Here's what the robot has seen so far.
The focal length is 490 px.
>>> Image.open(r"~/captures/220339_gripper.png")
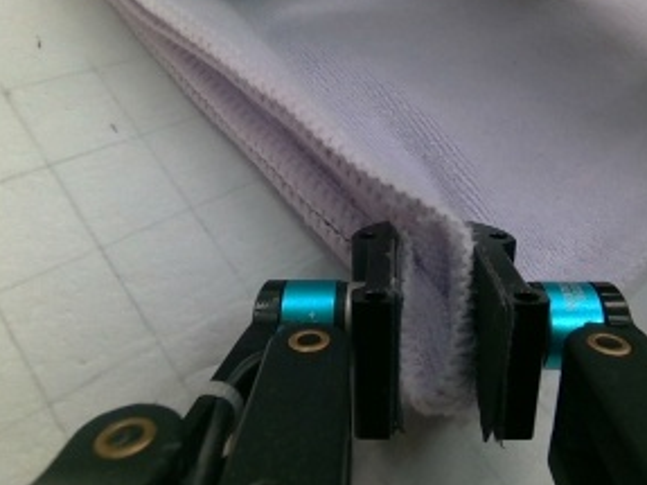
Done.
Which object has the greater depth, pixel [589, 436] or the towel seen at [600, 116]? the towel seen at [600, 116]
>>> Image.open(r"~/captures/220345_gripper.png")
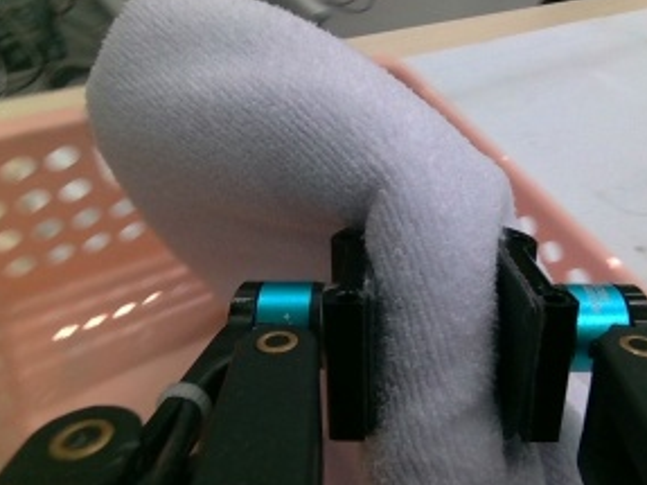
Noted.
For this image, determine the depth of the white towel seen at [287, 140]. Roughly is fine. 9 cm
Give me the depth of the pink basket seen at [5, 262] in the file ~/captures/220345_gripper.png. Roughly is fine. 22 cm
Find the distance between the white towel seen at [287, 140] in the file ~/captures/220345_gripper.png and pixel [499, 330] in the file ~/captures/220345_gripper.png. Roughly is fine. 5 cm
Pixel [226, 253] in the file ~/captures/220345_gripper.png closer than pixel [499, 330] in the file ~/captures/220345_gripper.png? no
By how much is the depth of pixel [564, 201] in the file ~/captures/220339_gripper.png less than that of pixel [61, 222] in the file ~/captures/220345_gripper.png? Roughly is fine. 9 cm
